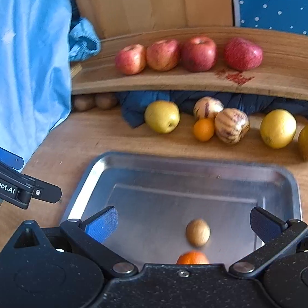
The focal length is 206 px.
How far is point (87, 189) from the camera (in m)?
0.268
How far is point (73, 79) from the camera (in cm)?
41.0
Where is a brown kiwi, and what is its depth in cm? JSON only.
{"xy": [198, 232], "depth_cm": 20.0}
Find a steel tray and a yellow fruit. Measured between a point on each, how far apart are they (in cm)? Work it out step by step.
Steel tray: at (94, 169), depth ≈ 28.6 cm
Yellow fruit: at (162, 116), depth ≈ 30.5 cm
Gap across the image ≈ 12.9 cm
Depth gap = 30.5 - 28.6 = 1.9 cm
Straight-line distance = √(gap across the image² + depth gap²) = √(12.9² + 1.9²) = 13.0 cm
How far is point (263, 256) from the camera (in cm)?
6.1
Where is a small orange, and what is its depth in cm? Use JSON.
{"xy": [192, 258], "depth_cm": 17.7}
